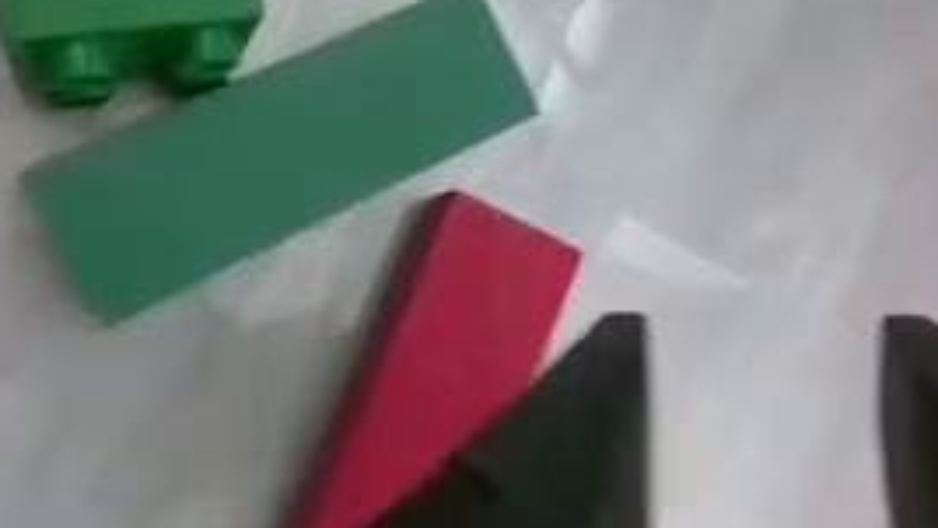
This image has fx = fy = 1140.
At its longest, the long green brick near (215, 180) measures roughly 7.2 cm.
The camera sees the long green brick near (215, 180) at a depth of 16.1 cm.
The width across the long green brick near (215, 180) works out to 2.3 cm.
